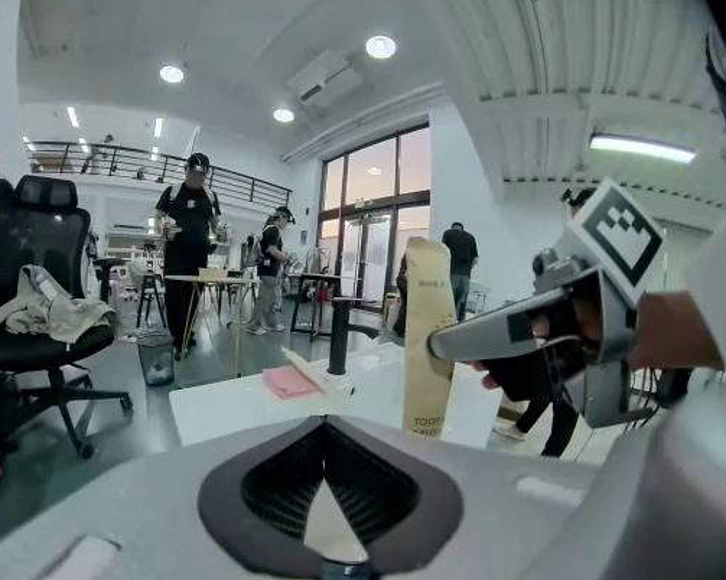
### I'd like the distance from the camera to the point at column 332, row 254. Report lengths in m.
~5.731 meters.

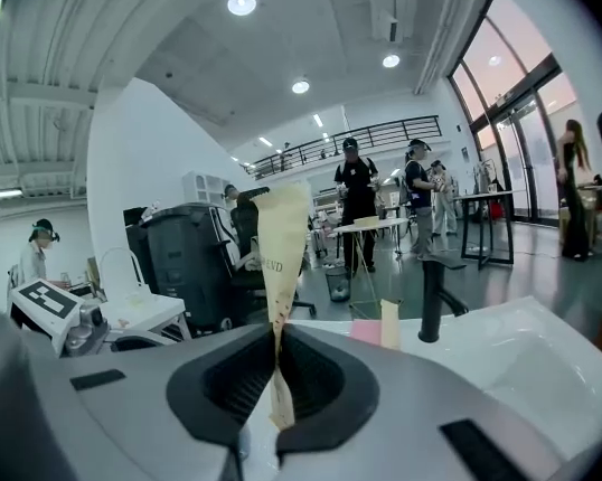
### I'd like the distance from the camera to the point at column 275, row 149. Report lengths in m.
~5.652 meters.

